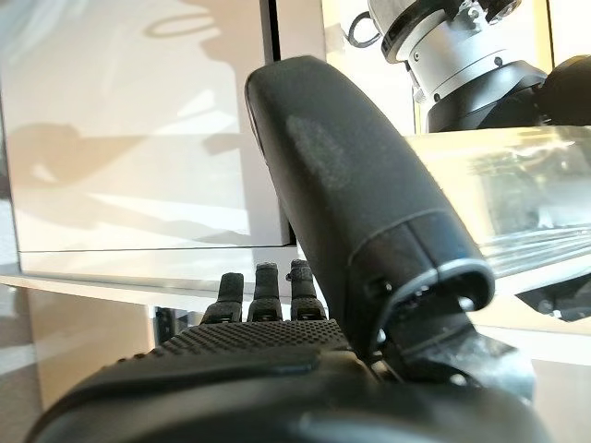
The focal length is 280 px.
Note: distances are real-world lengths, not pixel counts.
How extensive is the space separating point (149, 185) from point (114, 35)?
209 mm

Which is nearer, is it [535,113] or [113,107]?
[535,113]

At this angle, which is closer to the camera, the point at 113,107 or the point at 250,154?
the point at 250,154

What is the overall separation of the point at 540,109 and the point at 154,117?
14.87 inches

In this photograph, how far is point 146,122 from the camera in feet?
1.206

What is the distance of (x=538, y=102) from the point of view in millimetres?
158

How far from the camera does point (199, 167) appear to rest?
325 mm

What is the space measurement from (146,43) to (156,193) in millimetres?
184

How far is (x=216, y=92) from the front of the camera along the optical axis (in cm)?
29.7

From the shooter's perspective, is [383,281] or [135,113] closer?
[383,281]

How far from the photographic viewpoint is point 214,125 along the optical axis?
303 millimetres

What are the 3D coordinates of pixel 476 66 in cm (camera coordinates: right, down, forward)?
(11.1, -9.0, 17.0)

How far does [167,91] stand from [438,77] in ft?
0.964

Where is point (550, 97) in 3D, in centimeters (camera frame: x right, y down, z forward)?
(14.3, -6.6, 15.4)

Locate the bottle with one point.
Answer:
(526,175)

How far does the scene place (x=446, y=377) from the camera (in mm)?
47

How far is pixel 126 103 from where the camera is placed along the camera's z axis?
386 millimetres

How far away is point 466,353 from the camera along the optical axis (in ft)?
0.155
